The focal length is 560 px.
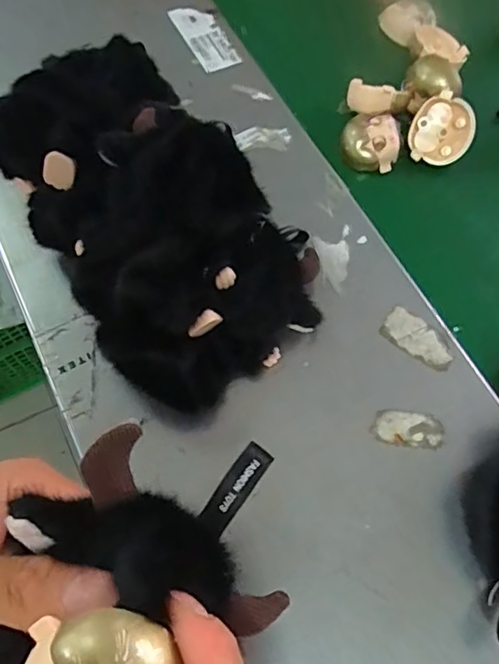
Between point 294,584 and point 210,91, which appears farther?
point 210,91

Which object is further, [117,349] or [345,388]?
[345,388]

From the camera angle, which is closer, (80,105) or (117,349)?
(117,349)

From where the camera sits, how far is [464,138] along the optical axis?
438 mm

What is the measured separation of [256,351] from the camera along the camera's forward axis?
0.330 metres

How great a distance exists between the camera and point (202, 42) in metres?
0.461

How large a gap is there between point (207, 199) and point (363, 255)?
0.122m

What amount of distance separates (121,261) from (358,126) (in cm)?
24.0

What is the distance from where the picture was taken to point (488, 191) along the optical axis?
436 mm

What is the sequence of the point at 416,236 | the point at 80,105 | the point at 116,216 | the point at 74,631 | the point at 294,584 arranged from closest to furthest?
the point at 74,631
the point at 294,584
the point at 116,216
the point at 80,105
the point at 416,236

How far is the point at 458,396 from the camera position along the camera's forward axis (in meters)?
0.337

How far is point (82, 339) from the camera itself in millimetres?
349

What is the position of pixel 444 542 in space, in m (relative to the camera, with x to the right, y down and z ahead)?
(0.107, 0.116, 0.301)

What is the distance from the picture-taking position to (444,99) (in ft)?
1.415

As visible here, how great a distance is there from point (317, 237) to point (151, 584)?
271 millimetres

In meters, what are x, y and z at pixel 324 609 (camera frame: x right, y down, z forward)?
(0.039, 0.143, 0.280)

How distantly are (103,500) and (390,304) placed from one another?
0.803 ft

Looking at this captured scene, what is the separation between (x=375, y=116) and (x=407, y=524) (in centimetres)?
31.0

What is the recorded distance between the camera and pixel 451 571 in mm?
294

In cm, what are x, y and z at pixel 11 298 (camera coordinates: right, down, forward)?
(-25.8, -3.6, 60.4)

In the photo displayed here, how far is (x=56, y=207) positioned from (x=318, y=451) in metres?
0.217

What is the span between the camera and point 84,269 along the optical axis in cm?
31.4

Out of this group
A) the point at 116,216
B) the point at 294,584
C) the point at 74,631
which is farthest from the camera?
the point at 116,216
